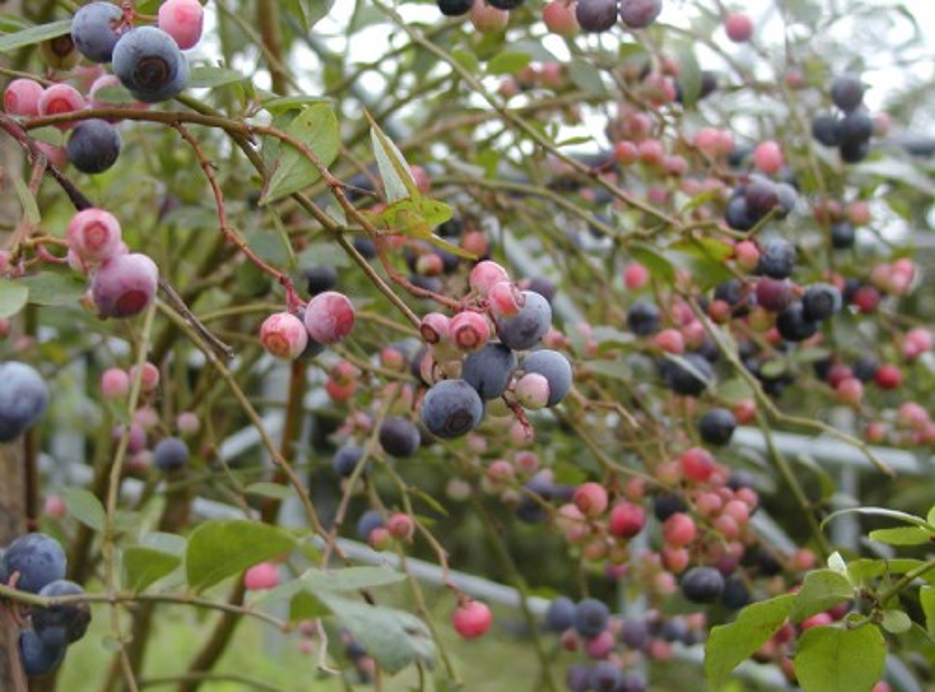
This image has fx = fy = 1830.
Between the blue ripe blueberry near (150, 64) and the cluster of blueberries near (846, 120), how far is it? Answer: 36.1cm
What is the distance between the camera and the blue ripe blueberry near (150, 64)? Answer: 37.1cm
longest dimension the cluster of blueberries near (846, 120) Answer: 3.1cm
Could you tell me the width of the pink unripe berry near (124, 285)? Answer: 1.4cm
